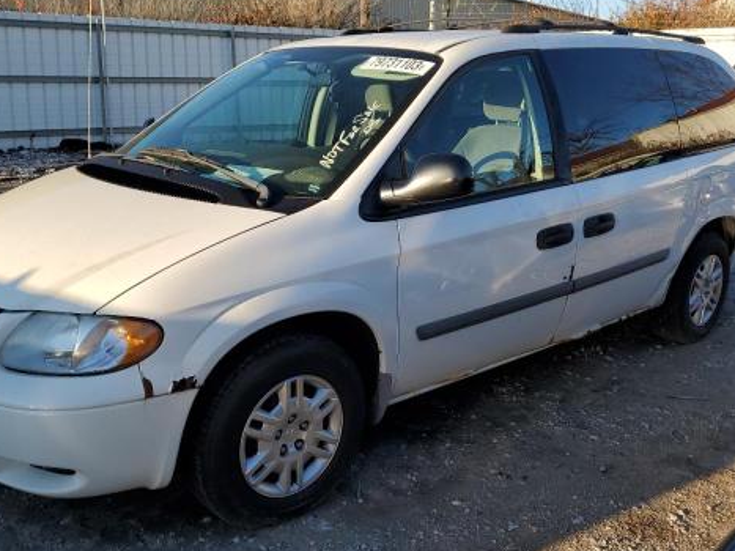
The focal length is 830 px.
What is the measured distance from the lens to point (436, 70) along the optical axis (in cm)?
345

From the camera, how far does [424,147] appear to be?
332 cm

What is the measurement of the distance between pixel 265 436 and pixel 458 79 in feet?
5.47

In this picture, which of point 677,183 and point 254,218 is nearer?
point 254,218

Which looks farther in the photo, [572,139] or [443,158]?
[572,139]

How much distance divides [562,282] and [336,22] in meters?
15.2

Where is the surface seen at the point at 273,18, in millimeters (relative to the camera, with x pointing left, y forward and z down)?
(1956, 17124, -5319)

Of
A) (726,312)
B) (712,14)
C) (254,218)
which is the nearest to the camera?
(254,218)

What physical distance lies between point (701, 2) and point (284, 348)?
22.9m

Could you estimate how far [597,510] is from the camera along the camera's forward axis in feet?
10.6

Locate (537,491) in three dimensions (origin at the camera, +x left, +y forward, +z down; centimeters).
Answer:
(-68, 335, 86)

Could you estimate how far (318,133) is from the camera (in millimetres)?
3462

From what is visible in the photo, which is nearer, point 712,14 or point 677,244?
point 677,244

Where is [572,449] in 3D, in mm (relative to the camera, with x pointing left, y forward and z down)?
(-904, 3717, 770)

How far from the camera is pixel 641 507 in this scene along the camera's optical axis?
10.7ft

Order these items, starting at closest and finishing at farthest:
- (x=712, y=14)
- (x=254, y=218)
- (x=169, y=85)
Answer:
1. (x=254, y=218)
2. (x=169, y=85)
3. (x=712, y=14)

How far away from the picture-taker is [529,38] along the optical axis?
3897 millimetres

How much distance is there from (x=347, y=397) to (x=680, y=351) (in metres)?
2.69

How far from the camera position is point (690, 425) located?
402cm

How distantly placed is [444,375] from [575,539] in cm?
83

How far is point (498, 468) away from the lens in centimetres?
353

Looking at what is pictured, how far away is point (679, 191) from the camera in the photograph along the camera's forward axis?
445 cm

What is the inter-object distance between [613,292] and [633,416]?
24.3 inches
